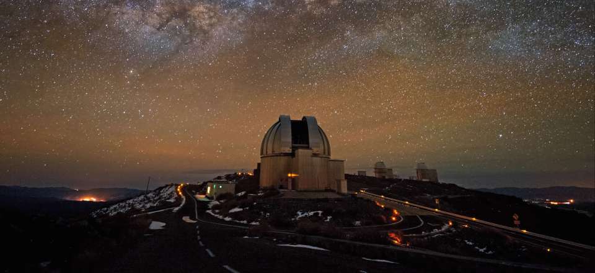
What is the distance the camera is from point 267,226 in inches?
581

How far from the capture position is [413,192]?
53.2 metres

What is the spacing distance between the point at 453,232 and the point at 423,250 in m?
13.6

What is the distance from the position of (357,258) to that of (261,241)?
4.66 m

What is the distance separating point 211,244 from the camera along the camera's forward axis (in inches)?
407

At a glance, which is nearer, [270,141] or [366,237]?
[366,237]

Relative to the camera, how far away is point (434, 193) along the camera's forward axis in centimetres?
5684

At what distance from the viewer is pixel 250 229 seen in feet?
44.2

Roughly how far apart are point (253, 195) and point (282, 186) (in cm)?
539

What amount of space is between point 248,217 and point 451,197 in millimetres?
43438

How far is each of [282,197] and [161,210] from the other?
47.1ft

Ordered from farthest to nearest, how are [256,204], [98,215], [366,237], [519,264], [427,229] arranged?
1. [98,215]
2. [256,204]
3. [427,229]
4. [366,237]
5. [519,264]

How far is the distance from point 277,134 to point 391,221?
19994 mm

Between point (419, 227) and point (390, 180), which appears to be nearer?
point (419, 227)

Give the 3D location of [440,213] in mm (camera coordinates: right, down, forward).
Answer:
(15241, 8197, 28766)

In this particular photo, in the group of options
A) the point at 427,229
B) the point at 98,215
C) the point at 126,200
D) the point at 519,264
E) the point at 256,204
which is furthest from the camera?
the point at 126,200

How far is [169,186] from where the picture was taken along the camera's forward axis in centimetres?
7388

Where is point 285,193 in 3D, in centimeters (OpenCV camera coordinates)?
(-140, 659, 3147)

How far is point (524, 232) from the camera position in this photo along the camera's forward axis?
19812 millimetres

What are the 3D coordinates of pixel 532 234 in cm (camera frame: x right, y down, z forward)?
(1659, 695, 1916)

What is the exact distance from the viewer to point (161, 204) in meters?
38.6

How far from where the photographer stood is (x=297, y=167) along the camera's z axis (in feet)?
111

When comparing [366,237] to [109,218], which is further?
[109,218]
